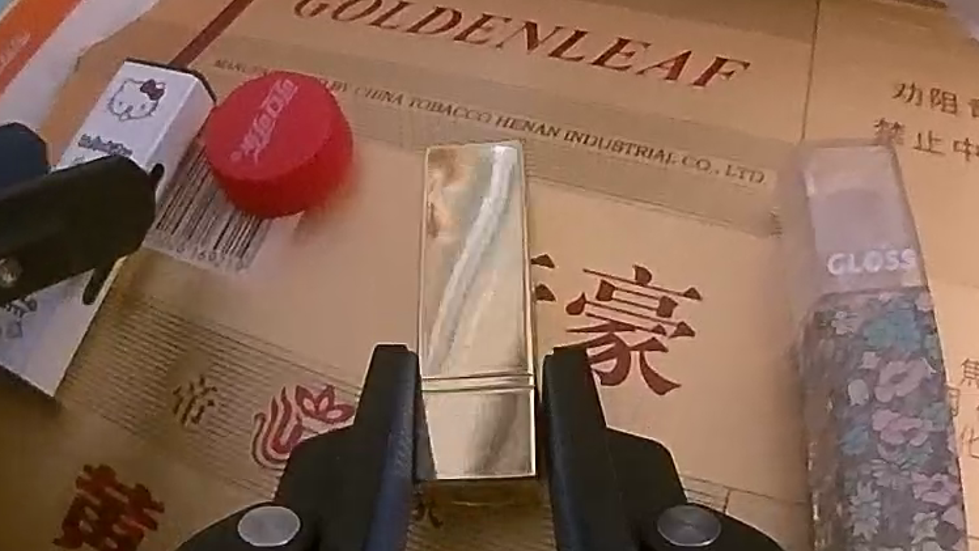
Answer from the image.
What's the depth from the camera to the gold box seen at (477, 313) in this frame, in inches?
4.8 in.

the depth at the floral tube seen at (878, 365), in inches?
4.2 in.

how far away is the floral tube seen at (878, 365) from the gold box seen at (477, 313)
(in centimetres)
6.2 cm.

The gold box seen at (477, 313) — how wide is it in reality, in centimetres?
1.7 cm.

